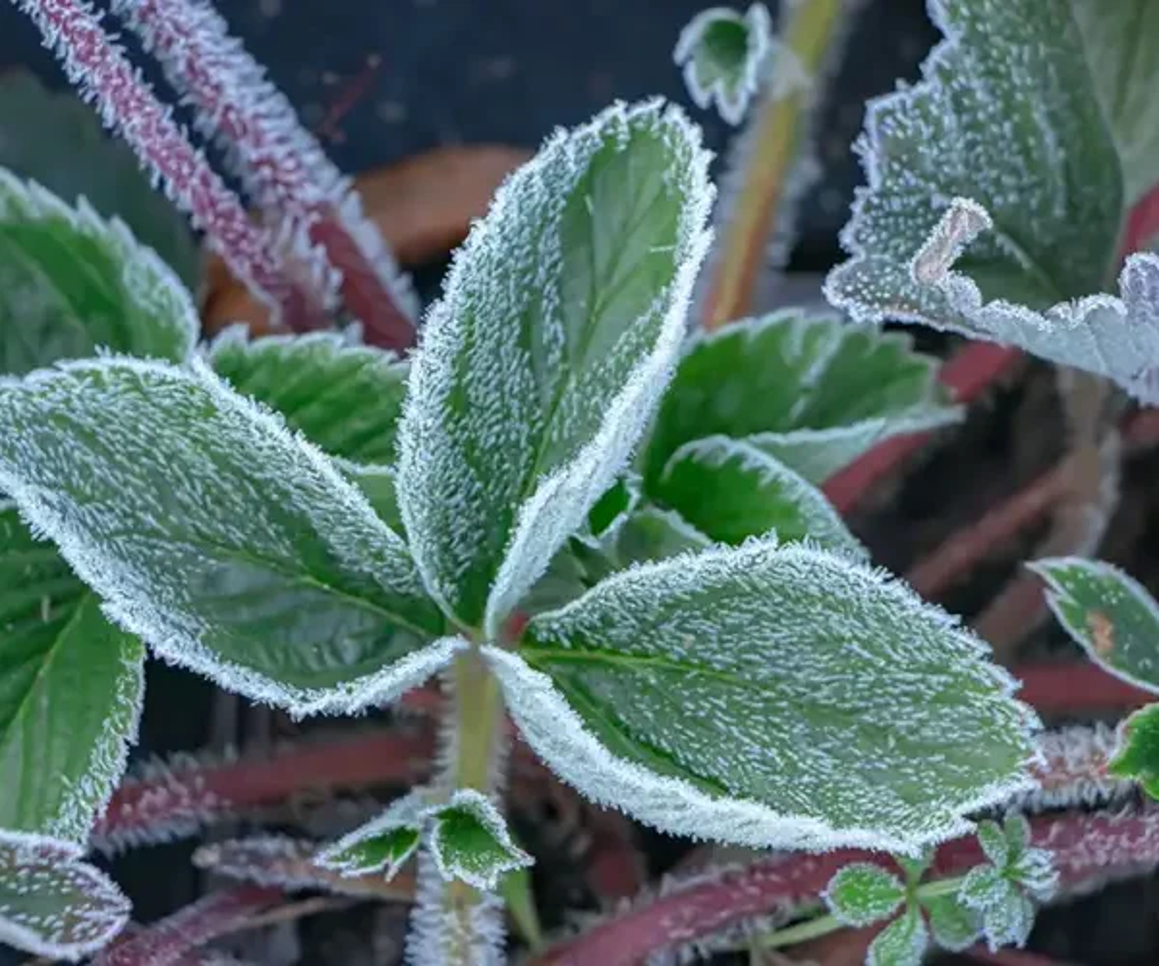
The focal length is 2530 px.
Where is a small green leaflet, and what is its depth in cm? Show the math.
Position in the image: (769, 704)
Endpoints: (487, 657), (1028, 738)
Size in the image = sqrt((1028 - 487)**2 + (738 - 657)**2) = 547 px
Physical size ~ 5.2 cm
Distance from the camera = focal length * physical size / size in the image = 2530 * 5.2 / 547 = 24.1 cm
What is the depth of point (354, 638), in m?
0.26
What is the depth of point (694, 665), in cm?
24.8
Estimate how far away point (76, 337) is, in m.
0.29
